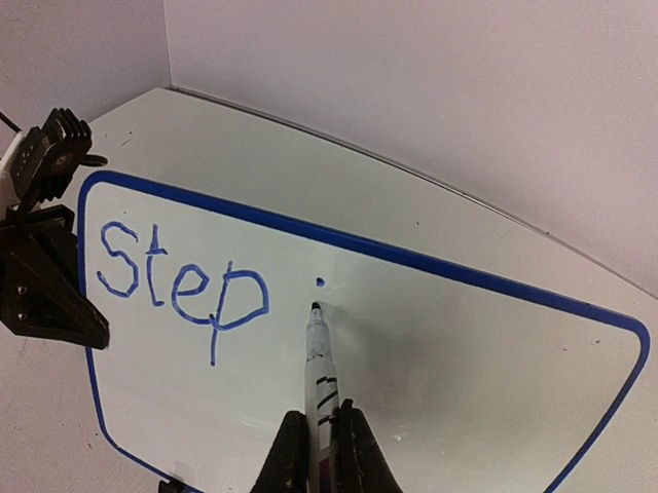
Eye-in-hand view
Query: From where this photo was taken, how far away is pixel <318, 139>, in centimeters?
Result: around 56.3 cm
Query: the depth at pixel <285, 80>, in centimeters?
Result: around 58.3 cm
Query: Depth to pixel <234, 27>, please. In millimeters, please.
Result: around 557 mm
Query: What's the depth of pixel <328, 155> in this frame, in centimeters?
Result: around 53.1 cm
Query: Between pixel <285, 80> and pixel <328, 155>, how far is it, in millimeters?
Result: around 181 mm
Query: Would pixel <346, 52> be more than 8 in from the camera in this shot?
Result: yes
